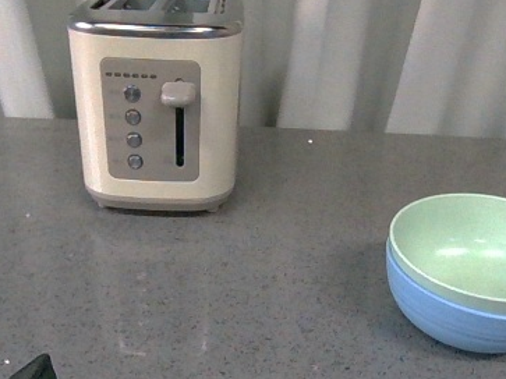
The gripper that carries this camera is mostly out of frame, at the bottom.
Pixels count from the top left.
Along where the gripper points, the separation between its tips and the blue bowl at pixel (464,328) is 21.0 cm.
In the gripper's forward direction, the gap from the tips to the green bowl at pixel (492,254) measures 31.1 cm.
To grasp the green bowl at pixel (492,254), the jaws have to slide right.
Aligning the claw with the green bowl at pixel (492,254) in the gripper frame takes 20.3 cm right and 15.1 cm down.
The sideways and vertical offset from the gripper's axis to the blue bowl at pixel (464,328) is 14.3 cm right and 14.8 cm down.
